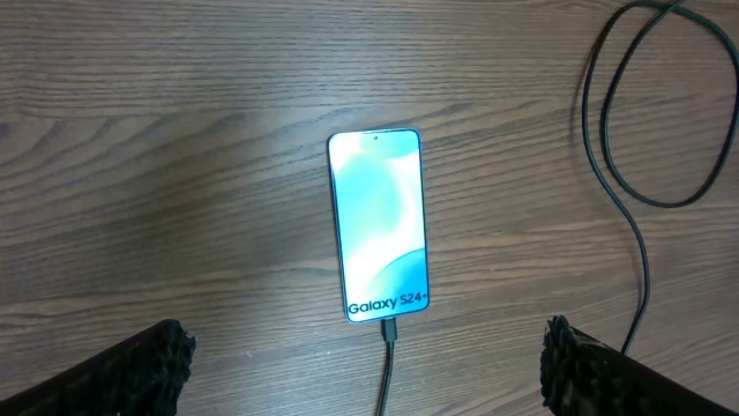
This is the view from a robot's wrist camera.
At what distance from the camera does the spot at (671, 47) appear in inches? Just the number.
14.6

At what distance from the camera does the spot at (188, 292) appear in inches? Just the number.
11.3

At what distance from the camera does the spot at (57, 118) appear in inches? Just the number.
9.8

